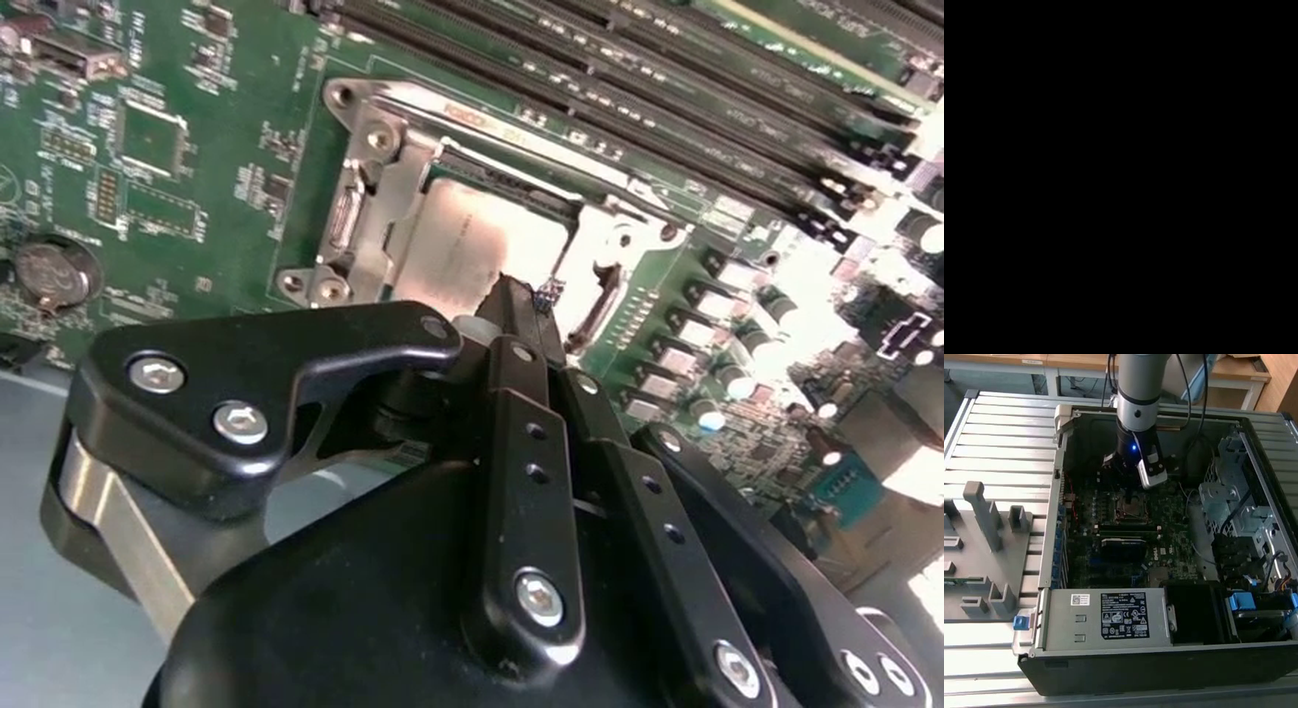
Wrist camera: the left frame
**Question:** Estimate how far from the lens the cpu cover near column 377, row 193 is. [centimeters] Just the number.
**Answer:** 15.2

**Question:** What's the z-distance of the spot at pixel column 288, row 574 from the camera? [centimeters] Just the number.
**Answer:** 6.1

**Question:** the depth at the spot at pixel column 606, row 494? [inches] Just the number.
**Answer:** 3.7

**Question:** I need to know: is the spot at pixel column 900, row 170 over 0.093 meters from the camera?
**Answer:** Yes.

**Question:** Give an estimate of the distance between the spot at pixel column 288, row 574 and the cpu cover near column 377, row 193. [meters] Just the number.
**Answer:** 0.112

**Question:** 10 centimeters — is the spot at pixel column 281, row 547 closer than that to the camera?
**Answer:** Yes.

